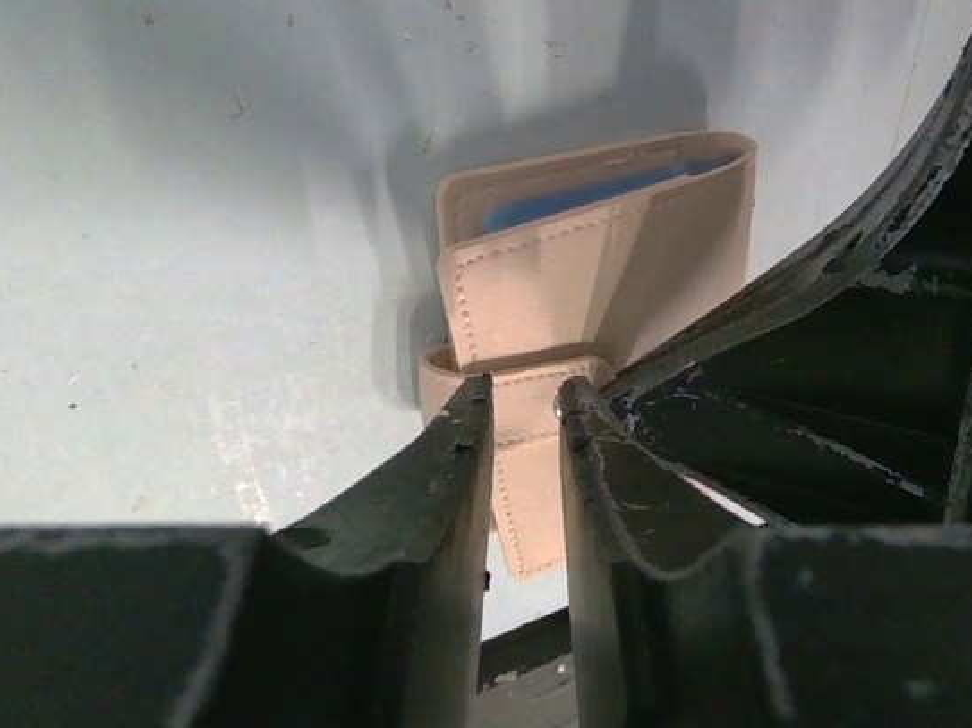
The camera sees the tan bifold card holder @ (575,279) at a depth of 0.166 m.
The tan bifold card holder is positioned to the gripper's right.
